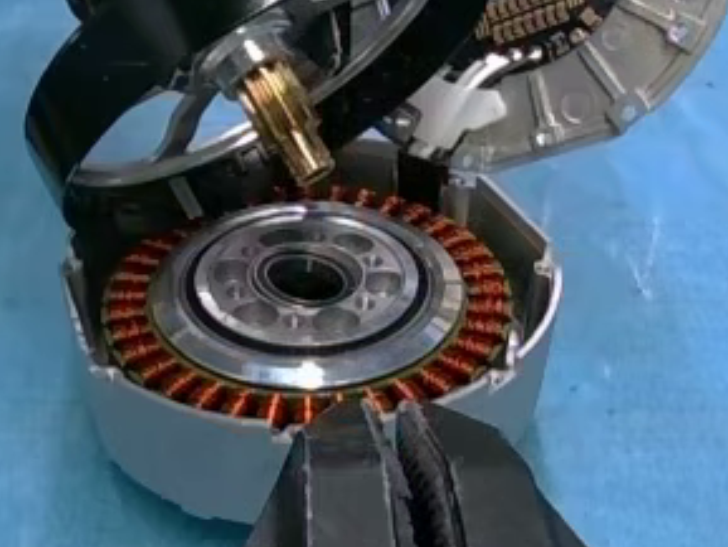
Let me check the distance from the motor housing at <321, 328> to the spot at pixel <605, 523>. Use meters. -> 0.070 meters.
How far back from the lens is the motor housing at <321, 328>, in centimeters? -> 17.4 centimeters.
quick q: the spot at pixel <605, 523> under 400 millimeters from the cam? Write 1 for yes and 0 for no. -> 1
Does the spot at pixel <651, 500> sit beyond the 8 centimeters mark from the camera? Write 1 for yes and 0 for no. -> 1
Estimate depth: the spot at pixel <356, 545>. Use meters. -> 0.072 meters.
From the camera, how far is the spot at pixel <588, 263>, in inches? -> 10.0 inches.
